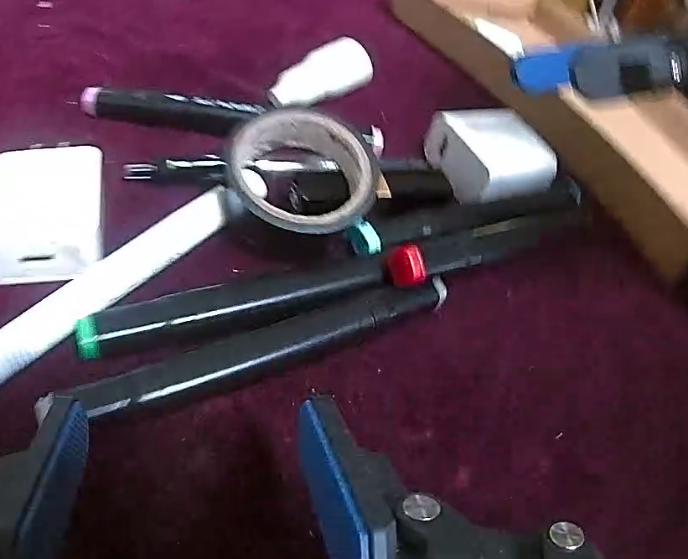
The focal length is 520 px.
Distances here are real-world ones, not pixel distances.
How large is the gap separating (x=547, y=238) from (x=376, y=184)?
0.338ft

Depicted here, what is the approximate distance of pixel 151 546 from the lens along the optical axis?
0.120 metres

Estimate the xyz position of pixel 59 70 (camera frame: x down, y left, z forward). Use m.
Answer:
(-0.119, 0.152, 0.239)

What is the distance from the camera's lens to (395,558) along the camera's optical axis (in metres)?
0.073

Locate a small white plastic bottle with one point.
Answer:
[323, 75]

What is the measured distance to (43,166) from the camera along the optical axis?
6.42 inches

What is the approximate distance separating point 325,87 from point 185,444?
198 mm

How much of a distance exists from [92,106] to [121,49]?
0.078 meters

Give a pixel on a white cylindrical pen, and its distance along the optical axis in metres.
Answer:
[84, 310], 0.148 metres

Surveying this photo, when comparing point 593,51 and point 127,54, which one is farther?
point 127,54

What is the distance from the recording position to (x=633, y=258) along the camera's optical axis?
0.266 meters

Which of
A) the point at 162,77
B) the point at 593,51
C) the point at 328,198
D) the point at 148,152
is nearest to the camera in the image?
the point at 593,51

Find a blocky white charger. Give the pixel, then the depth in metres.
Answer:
[490, 155], 0.232 metres

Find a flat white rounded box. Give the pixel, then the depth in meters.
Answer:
(42, 209), 0.151 meters

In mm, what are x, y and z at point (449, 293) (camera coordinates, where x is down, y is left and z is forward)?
(6, -44, 209)

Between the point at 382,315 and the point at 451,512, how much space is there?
10.0 cm

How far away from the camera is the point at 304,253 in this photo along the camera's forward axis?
0.624ft

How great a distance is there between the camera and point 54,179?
16.0 cm

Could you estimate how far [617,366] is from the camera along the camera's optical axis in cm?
21.2

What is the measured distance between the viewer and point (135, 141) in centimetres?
21.7

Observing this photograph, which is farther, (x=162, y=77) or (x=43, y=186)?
(x=162, y=77)
